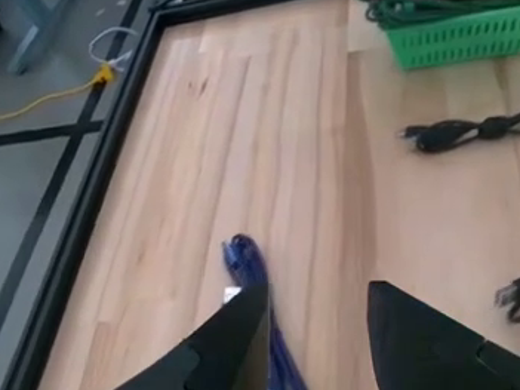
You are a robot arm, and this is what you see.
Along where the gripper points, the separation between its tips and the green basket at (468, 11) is 35.5 cm.
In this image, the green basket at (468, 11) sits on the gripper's right.
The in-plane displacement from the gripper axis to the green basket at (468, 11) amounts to 15.4 cm right and 8.7 cm up.
